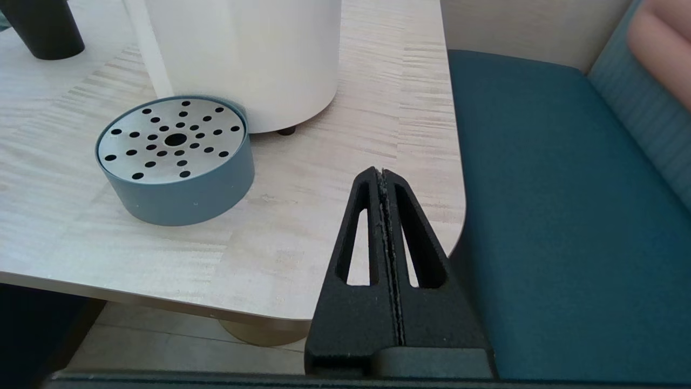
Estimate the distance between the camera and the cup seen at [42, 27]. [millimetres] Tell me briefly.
Depth: 430 mm.

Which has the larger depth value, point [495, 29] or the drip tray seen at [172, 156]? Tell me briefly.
Looks like point [495, 29].

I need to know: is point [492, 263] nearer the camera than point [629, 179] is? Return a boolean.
true

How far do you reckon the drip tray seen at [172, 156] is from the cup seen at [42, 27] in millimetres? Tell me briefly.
My estimate is 339 mm.

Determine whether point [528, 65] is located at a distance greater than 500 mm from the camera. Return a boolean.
true

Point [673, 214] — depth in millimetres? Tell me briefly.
Maybe 696 mm.

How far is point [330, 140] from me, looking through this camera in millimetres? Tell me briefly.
Depth: 369 mm.

